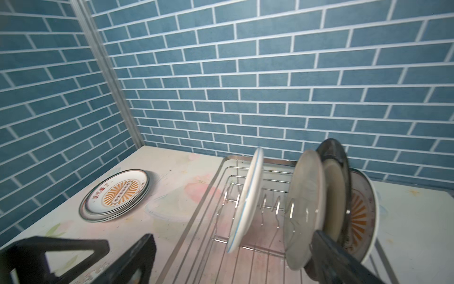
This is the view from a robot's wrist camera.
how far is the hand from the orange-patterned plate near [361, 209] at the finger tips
0.275 m

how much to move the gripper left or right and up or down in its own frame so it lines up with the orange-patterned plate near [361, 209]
right by 0.216 m, down by 0.112 m

